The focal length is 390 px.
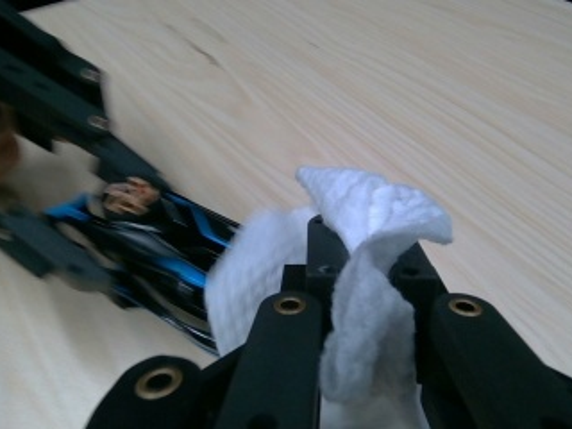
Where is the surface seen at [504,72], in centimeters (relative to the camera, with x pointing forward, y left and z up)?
(29.6, -17.5, 11.4)

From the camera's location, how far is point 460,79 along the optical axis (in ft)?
0.958

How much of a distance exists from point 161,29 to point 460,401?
39.4 cm

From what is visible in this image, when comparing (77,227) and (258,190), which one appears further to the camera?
(258,190)

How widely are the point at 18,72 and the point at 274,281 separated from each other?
0.433 feet

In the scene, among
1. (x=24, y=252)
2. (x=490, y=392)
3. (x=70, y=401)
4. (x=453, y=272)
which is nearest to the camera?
(x=490, y=392)

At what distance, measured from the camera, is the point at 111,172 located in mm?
159

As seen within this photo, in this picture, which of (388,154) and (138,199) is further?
(388,154)

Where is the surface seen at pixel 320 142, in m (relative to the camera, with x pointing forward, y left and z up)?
(0.255, -0.023, 0.048)

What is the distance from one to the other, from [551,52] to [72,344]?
396mm

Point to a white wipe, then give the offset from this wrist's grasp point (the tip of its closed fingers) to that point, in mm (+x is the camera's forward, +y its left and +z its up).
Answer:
(358, 260), offset (-34, 3, -3)

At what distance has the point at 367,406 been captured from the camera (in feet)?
0.241

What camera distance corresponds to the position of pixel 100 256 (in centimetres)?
15.5

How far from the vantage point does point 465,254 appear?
7.63 inches

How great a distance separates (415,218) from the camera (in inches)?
3.33

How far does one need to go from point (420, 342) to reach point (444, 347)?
1.3 centimetres

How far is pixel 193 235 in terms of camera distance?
0.504 feet

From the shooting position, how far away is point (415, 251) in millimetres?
85

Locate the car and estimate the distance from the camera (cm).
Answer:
(161, 245), 14.9 cm
